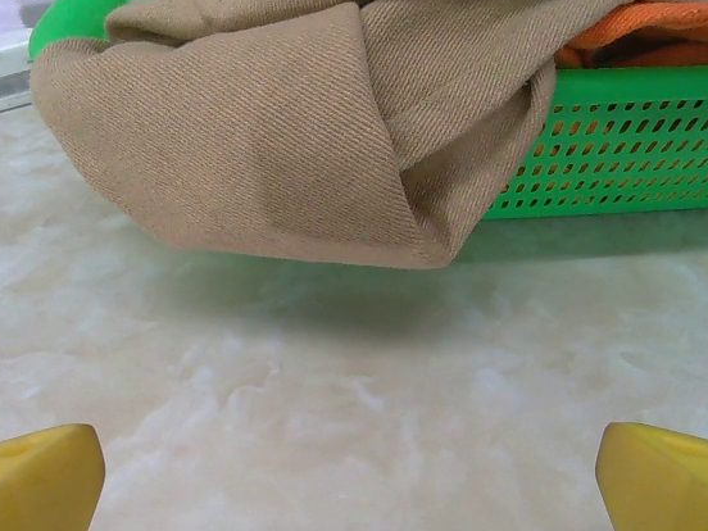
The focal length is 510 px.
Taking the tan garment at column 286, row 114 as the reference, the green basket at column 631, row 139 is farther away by 0.069 m.
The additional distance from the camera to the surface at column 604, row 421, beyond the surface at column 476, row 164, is 0.029 m.
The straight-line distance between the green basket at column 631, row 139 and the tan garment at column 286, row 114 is 0.150 m.
